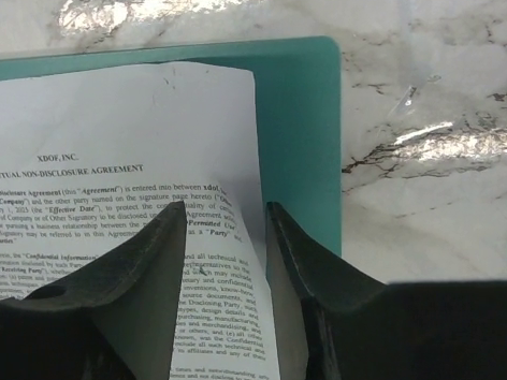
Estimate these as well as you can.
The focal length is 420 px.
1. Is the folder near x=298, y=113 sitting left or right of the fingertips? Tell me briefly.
For the folder near x=298, y=113, it's right.
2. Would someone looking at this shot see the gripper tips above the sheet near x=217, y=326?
Yes.
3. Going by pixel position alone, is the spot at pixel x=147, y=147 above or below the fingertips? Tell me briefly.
In the photo, the spot at pixel x=147, y=147 is above the fingertips.
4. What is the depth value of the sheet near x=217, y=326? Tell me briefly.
Estimated at 20.4 centimetres.
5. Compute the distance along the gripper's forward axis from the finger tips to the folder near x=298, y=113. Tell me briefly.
About 3.4 centimetres along the axis.
